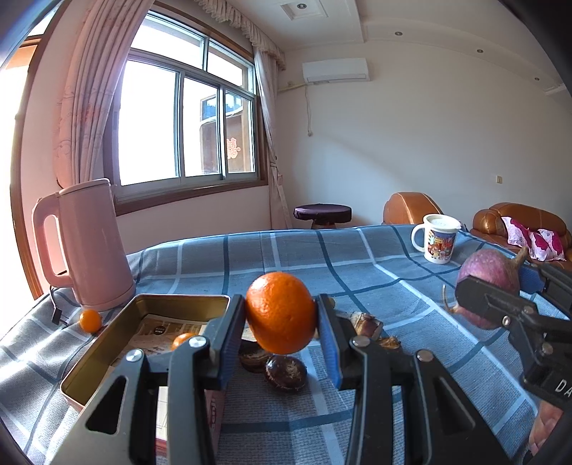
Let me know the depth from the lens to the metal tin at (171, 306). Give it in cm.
27.2
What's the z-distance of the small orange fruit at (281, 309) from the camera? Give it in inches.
4.0
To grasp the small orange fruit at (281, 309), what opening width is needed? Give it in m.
0.035
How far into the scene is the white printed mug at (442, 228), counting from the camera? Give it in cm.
37.8
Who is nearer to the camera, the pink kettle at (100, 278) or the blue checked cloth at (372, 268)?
pink kettle
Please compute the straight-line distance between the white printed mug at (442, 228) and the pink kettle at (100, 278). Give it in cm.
68.3
